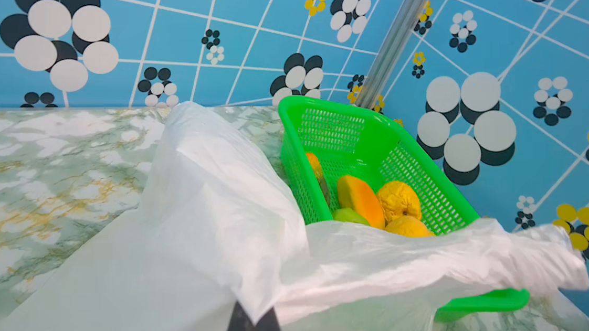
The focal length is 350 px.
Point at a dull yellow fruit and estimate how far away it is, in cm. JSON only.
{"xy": [399, 200], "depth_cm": 53.7}
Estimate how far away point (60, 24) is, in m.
0.531
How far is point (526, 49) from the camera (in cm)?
67.5
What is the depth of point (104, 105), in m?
0.632
